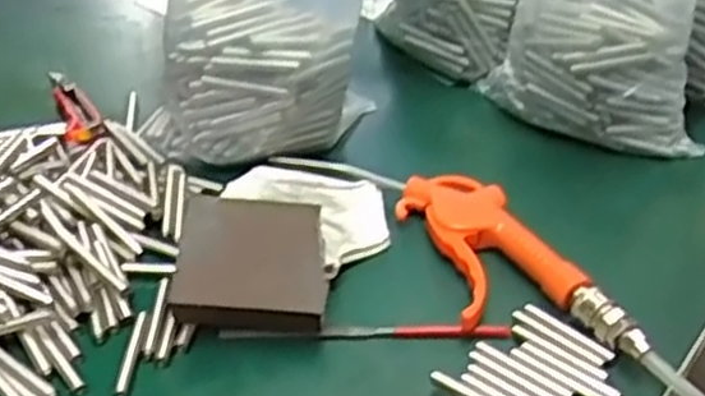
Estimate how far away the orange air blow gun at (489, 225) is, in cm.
53.5
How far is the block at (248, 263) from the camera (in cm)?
50.8
